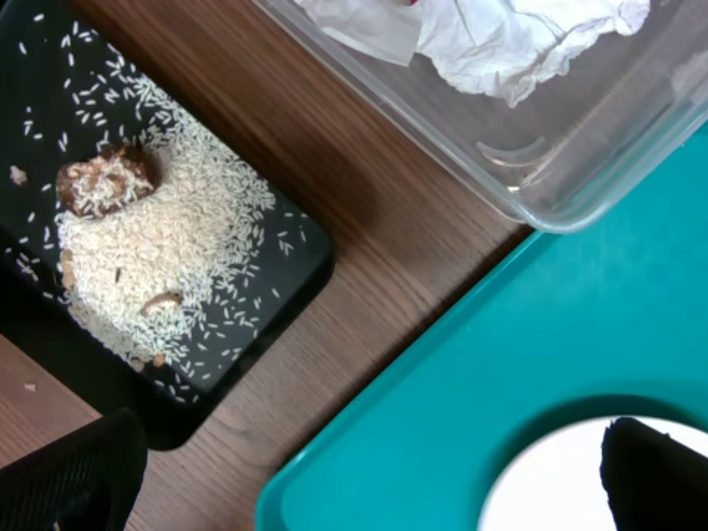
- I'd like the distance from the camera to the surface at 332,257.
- The z-distance from the camera to the surface at 332,257 is 0.311 m.
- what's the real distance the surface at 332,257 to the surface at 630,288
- Straight-line distance, the surface at 332,257 to the surface at 630,288: 0.189 m.
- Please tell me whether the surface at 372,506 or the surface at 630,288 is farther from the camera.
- Of the surface at 372,506 and the surface at 630,288, the more distant from the viewpoint is the surface at 372,506.
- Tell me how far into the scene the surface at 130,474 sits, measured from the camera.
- From where the picture was taken, the surface at 130,474 is about 0.092 m away.
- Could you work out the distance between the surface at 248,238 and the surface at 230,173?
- The 3D distance between the surface at 248,238 and the surface at 230,173 comes to 0.042 m.
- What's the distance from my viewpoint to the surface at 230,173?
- Relative to the camera, the surface at 230,173 sits at a depth of 0.305 m.
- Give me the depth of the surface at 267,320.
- From the viewpoint of this photo, the surface at 267,320 is 0.323 m away.
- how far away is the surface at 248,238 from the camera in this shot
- The surface at 248,238 is at a depth of 0.312 m.
